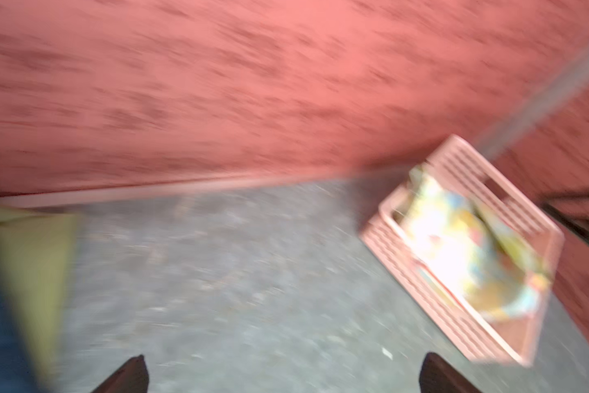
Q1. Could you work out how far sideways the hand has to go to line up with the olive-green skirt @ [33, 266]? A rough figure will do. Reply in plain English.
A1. 26 centimetres left.

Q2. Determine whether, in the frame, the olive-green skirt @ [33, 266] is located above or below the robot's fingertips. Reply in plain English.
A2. The olive-green skirt @ [33, 266] appears above the robot's fingertips in the frame.

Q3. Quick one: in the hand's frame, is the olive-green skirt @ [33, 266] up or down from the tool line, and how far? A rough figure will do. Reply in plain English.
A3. The gripper should go 9 centimetres down.

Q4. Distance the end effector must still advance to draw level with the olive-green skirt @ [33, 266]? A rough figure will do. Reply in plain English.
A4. Around 17 centimetres to go.

